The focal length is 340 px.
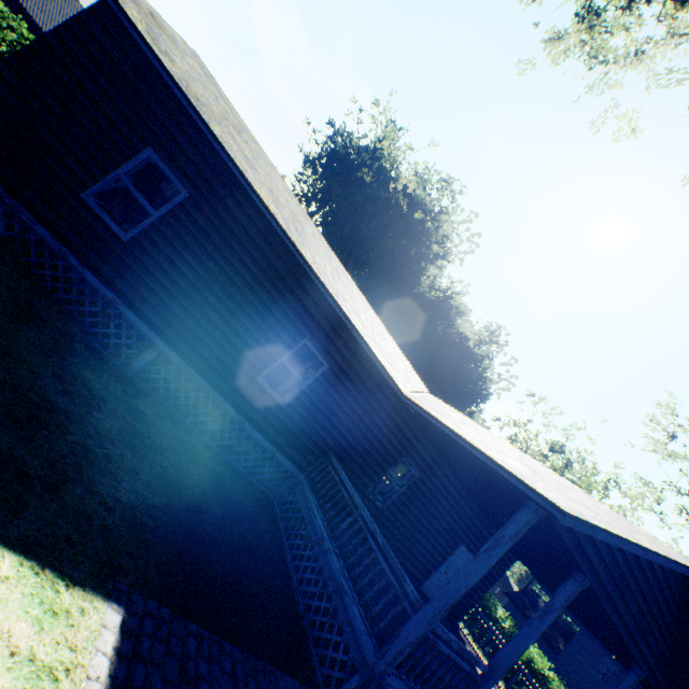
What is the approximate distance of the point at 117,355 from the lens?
7777 millimetres

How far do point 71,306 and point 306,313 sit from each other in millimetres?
4801

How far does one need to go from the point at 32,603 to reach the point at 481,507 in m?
12.0

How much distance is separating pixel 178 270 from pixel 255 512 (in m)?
5.72

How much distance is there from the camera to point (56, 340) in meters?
6.19

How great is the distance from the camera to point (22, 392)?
4.61 meters

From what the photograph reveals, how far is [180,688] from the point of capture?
3.52 m

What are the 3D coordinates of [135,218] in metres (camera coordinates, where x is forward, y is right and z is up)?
(15.15, -9.21, 5.56)

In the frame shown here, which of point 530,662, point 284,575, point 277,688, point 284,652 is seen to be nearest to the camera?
point 277,688

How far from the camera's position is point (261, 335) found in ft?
27.1

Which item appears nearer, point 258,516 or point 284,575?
point 284,575

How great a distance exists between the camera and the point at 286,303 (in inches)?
327

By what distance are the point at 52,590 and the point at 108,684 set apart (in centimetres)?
96

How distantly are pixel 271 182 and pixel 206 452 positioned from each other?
6.96m

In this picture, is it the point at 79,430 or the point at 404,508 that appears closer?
the point at 79,430

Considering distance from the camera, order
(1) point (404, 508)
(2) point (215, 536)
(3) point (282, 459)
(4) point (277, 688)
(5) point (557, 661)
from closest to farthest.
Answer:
(4) point (277, 688) → (2) point (215, 536) → (3) point (282, 459) → (1) point (404, 508) → (5) point (557, 661)

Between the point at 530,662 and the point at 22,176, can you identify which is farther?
the point at 530,662

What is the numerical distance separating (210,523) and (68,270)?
5574 mm

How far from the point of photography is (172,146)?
6789 mm

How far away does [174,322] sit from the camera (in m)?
7.54

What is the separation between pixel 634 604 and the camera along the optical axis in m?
7.40

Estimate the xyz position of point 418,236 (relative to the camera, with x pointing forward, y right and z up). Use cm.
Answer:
(3778, 809, 1187)

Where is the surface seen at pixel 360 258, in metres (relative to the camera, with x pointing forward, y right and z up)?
(49.69, 2.25, 12.34)
